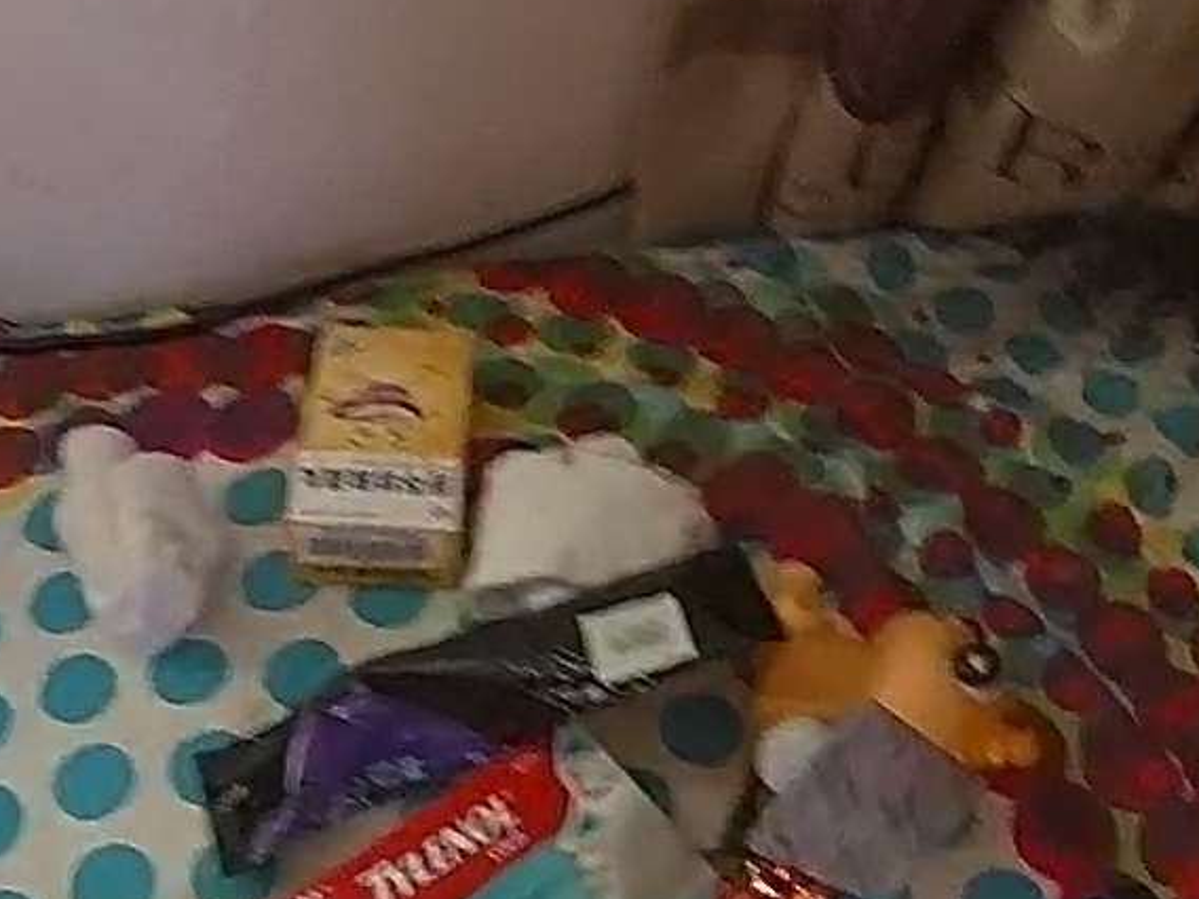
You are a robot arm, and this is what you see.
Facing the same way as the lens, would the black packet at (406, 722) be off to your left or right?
Left
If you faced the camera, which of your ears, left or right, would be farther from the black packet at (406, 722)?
Left
